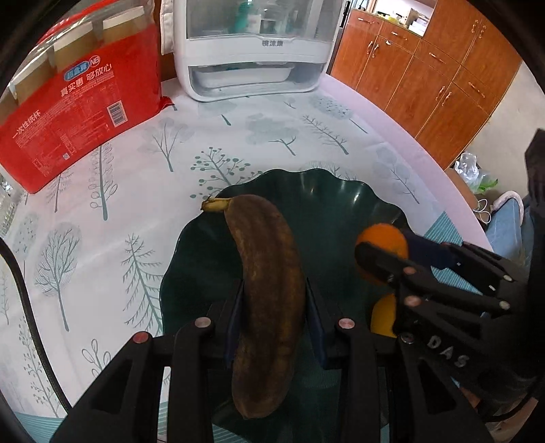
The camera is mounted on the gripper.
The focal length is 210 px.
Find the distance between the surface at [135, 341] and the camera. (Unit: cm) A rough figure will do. ~6 cm.
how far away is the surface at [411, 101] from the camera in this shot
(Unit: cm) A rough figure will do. ~109 cm.
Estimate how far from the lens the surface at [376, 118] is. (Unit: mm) ~327 mm.
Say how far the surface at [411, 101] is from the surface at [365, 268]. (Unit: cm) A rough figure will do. ~171 cm.
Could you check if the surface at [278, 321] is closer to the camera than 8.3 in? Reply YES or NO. YES.
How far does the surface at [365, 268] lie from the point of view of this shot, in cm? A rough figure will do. ~12 cm.
